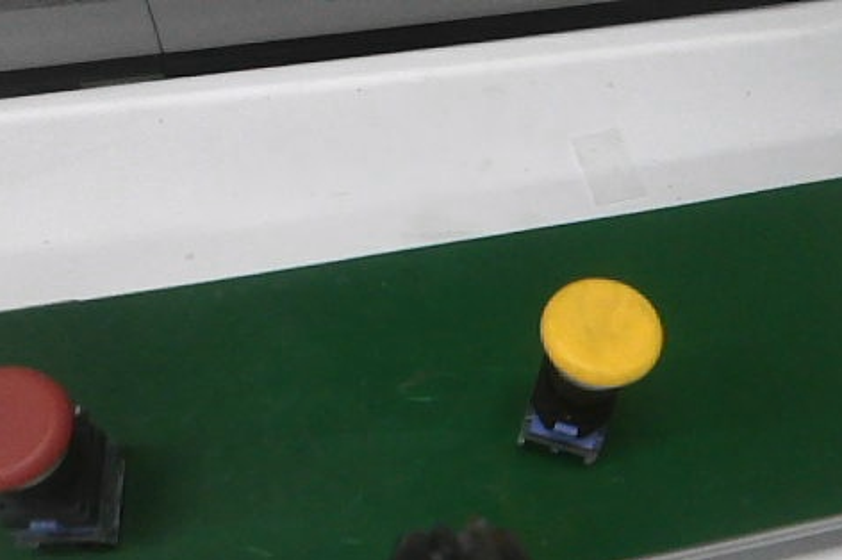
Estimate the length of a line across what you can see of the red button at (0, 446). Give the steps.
Real size ≈ 3.7 cm
Edge pixels: (0, 368), (0, 491)
Size in pixels = 491 - 368 = 123 px
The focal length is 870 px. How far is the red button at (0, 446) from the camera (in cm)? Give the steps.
Depth = focal length × real size / size in pixels = 870 × 3.7 / 123 = 26.2 cm
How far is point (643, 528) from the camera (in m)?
0.318
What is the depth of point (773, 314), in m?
0.360
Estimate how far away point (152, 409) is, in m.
0.326
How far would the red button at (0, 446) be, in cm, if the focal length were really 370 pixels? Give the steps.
Depth = focal length × real size / size in pixels = 370 × 3.7 / 123 = 11.1 cm
